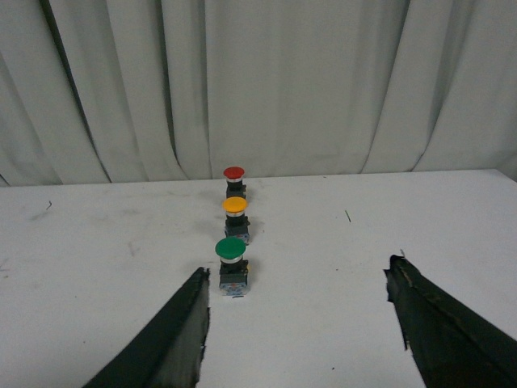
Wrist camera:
Q1. Suppose someone stood far beyond both objects, looking straight back toward the camera. Which would be farther from them, the red-capped button at pixel (x=232, y=173) or the green button at pixel (x=230, y=248)?
A1. the green button

Q2. Which of the green button at pixel (x=230, y=248) or the red-capped button at pixel (x=232, y=173) could the wrist camera touch with a longer straight move?
A2. the red-capped button

